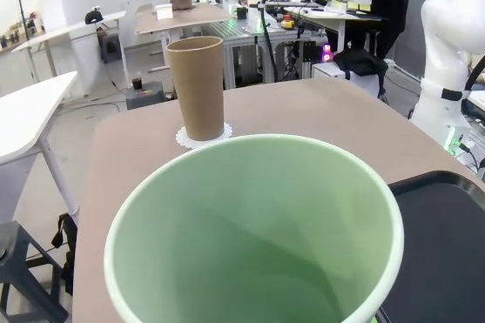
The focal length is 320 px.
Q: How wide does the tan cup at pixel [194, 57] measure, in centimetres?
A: 7.1 cm
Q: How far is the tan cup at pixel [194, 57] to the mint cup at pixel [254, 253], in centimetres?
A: 35.1 cm
